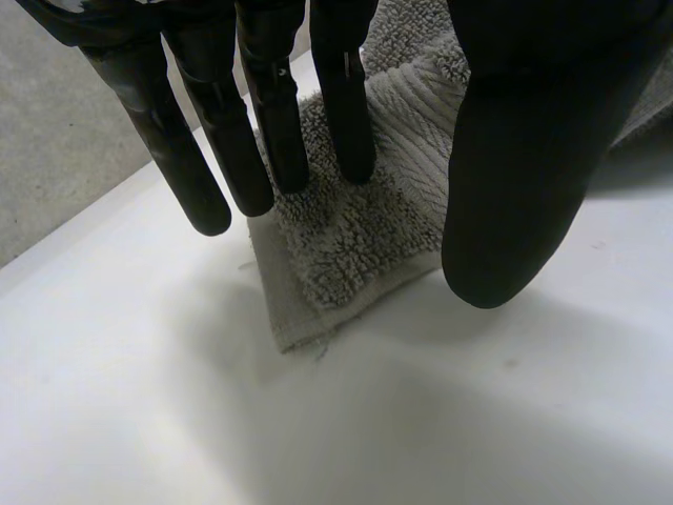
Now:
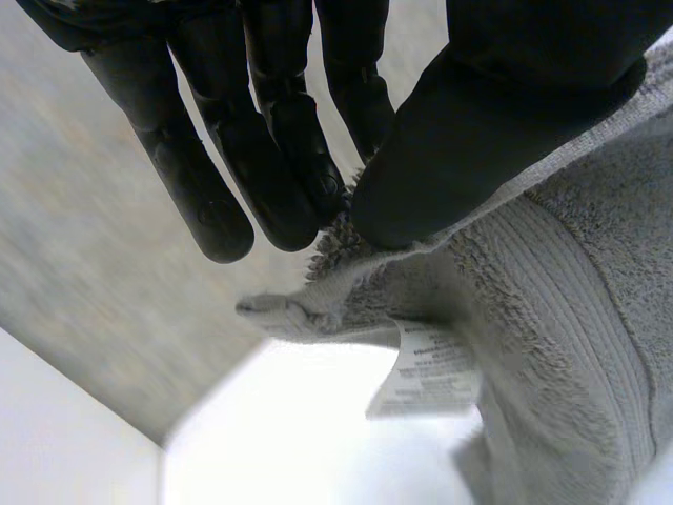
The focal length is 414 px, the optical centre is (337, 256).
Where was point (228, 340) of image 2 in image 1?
out of view
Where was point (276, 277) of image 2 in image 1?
out of view
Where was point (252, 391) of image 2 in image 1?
out of view
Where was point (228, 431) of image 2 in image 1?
out of view
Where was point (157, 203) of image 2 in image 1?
out of view
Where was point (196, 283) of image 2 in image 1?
out of view
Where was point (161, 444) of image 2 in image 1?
out of view
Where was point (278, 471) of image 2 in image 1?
out of view
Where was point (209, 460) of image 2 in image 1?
out of view
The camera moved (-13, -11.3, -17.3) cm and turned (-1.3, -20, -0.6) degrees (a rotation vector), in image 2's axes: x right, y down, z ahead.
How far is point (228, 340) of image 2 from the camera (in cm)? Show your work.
Same point in image 1: out of view, so can't triangulate
Depth ≈ 72.5 cm
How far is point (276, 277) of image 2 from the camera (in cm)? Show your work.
Same point in image 1: out of view, so can't triangulate
Depth ≈ 73.5 cm
